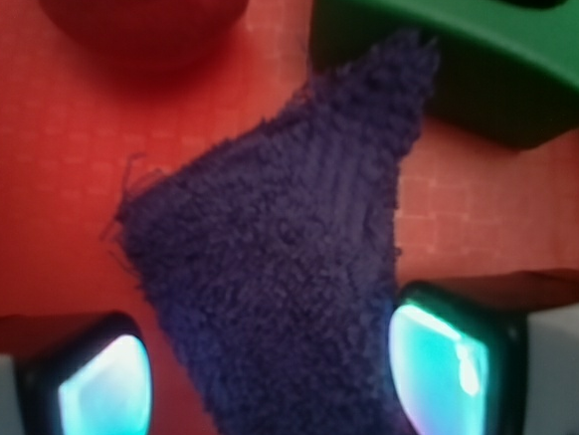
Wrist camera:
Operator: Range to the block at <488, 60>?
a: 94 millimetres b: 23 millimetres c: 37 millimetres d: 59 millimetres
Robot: d: 59 millimetres
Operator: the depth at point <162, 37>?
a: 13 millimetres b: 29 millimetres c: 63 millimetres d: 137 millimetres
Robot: c: 63 millimetres
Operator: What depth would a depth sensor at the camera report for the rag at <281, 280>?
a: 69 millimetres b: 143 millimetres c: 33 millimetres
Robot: a: 69 millimetres
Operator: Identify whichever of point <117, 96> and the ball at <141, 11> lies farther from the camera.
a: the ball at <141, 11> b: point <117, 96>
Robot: b: point <117, 96>
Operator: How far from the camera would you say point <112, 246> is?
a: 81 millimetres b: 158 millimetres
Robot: a: 81 millimetres
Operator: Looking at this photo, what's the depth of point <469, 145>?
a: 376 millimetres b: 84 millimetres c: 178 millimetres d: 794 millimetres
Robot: b: 84 millimetres
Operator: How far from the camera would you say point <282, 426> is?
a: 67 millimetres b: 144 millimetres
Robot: a: 67 millimetres
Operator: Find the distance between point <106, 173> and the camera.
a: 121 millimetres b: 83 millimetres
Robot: b: 83 millimetres
